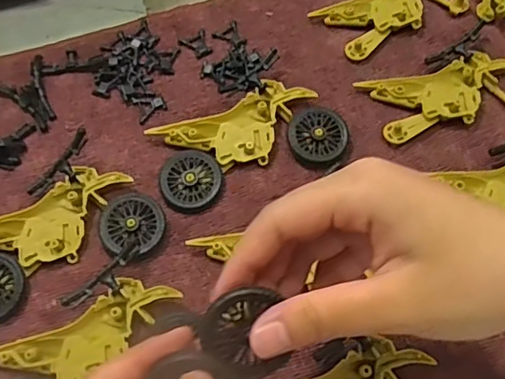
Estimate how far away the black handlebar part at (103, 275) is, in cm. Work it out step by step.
Opposite edges: (62, 306), (137, 240)
Actual size ≈ 5.4 cm
Size in pixels = sqrt((137 - 62)^2 + (306 - 240)^2) = 100 px
Focal length ≈ 540 px
Distance = focal length * actual size / size in pixels = 540 * 5.4 / 100 = 29.2 cm
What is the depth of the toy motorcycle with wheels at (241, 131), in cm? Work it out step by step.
Opposite edges: (144, 132), (317, 95)
Actual size ≈ 11.0 cm
Size in pixels = sqrt((317 - 144)^2 + (132 - 95)^2) = 177 px
Distance = focal length * actual size / size in pixels = 540 * 11.0 / 177 = 33.6 cm
